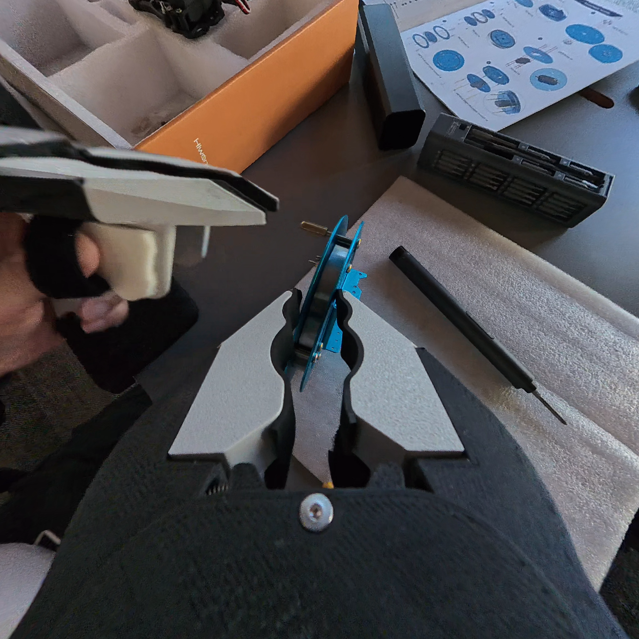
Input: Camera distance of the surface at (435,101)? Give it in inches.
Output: 13.4 in
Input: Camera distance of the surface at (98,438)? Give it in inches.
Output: 13.7 in
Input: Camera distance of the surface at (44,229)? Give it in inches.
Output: 4.7 in
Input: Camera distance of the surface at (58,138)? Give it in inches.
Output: 5.6 in
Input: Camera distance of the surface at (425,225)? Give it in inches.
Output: 11.2 in
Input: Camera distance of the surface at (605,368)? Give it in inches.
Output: 9.3 in
